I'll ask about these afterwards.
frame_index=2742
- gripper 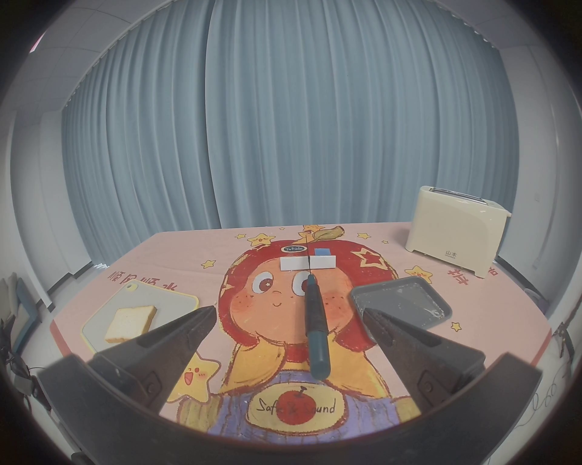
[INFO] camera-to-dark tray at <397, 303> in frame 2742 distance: 21.4 centimetres
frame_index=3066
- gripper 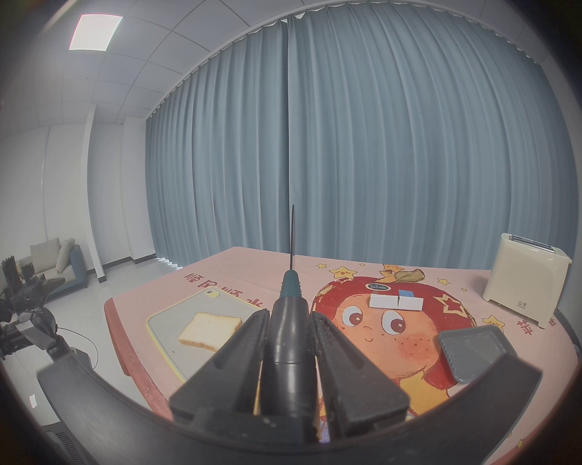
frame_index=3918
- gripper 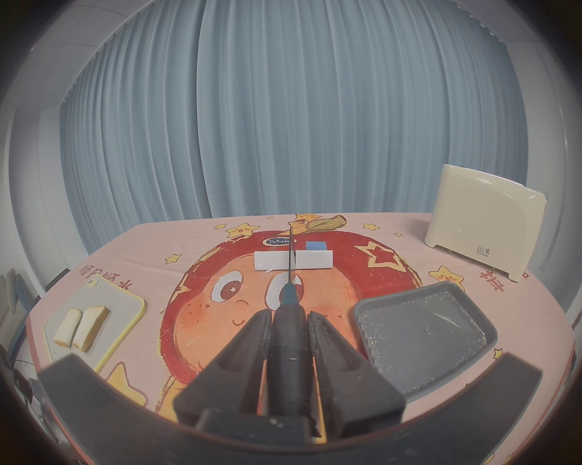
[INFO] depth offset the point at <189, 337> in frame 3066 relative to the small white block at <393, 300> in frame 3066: -7.2 centimetres
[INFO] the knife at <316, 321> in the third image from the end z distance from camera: 15.3 centimetres
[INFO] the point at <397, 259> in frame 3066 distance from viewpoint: 89.6 centimetres
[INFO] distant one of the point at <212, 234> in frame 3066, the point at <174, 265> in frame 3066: The point at <174, 265> in frame 3066
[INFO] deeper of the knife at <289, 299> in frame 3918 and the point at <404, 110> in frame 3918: The point at <404, 110> in frame 3918
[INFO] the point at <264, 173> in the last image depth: 90.4 centimetres
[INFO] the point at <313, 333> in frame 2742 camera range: 14.3 centimetres
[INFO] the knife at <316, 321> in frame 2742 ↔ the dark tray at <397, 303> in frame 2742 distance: 16.1 centimetres
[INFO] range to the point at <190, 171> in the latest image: 85.3 centimetres
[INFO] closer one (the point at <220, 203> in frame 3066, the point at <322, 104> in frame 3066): The point at <322, 104> in frame 3066
